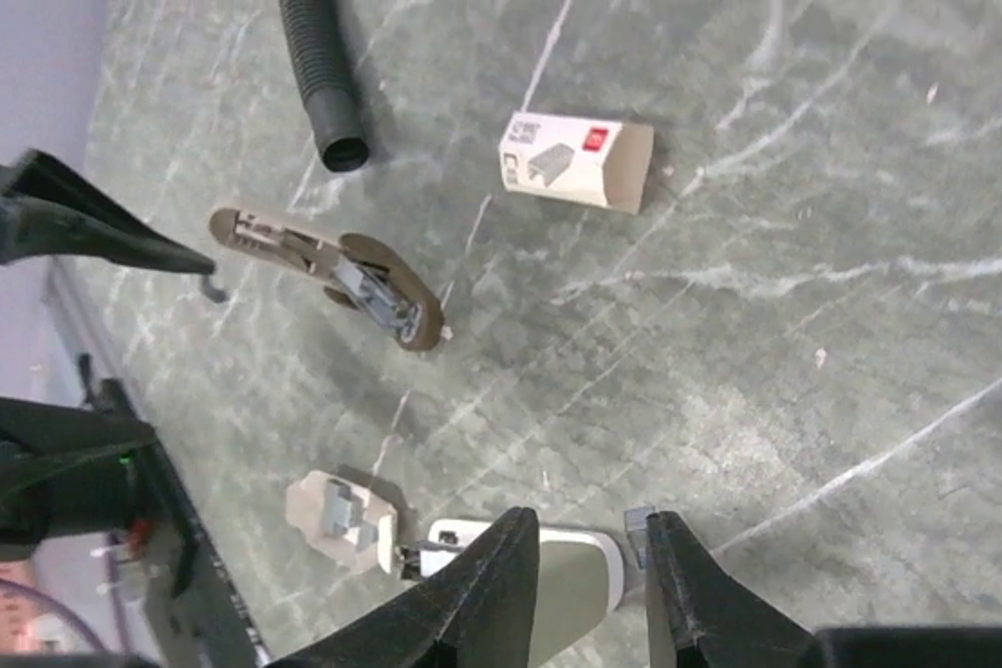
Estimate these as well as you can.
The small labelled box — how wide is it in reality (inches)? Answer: approx. 1 inch
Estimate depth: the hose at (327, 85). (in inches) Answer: approx. 14 inches
